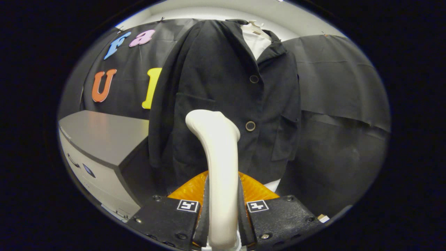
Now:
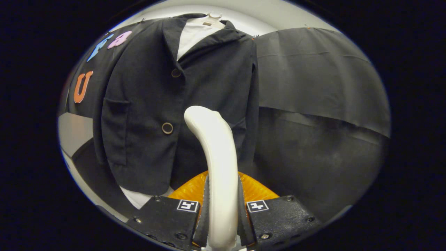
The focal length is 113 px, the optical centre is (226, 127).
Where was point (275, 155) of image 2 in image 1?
[307, 151]
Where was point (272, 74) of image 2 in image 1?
[303, 80]
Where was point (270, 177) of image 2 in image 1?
[302, 172]
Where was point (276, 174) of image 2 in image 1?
[308, 168]
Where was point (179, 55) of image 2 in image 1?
[256, 58]
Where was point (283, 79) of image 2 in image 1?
[312, 86]
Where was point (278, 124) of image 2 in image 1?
[310, 124]
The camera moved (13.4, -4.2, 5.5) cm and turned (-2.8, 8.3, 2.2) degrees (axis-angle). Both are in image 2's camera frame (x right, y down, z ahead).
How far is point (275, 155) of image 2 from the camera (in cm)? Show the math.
In image 1: (307, 151)
Lens distortion: too large to triangulate
Depth by eye: about 46.7 cm
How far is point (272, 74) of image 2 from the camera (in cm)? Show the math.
In image 1: (303, 80)
Lens distortion: too large to triangulate
Depth by eye: about 48.0 cm
